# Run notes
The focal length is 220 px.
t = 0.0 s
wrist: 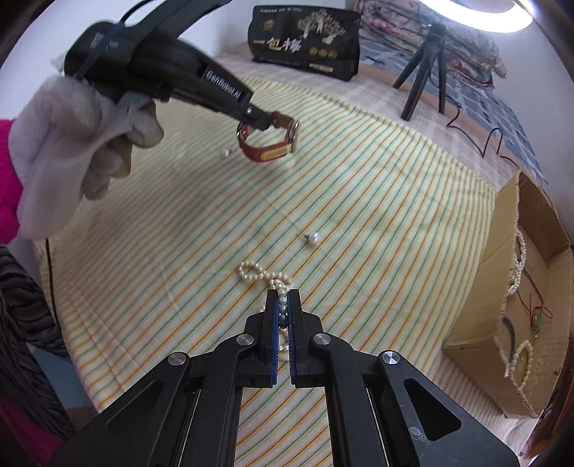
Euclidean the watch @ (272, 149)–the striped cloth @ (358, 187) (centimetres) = 9.0
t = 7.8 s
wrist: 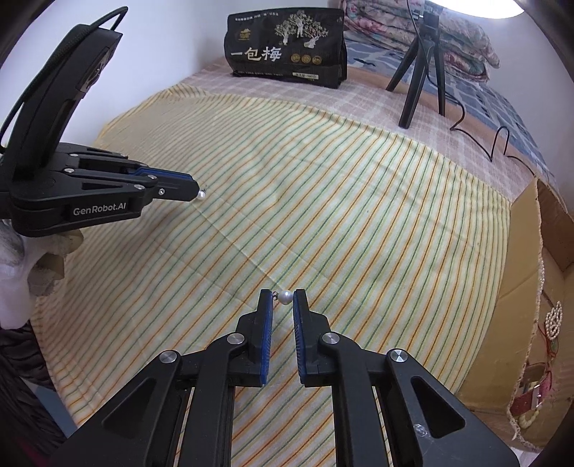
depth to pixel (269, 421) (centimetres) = 10.3
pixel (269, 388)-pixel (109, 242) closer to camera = pixel (269, 388)
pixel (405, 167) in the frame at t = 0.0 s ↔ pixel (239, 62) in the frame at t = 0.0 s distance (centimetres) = 43.1
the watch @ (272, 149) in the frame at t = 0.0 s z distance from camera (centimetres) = 16.9
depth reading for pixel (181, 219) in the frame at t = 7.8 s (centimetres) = 18.1
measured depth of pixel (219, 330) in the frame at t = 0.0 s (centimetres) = 14.5
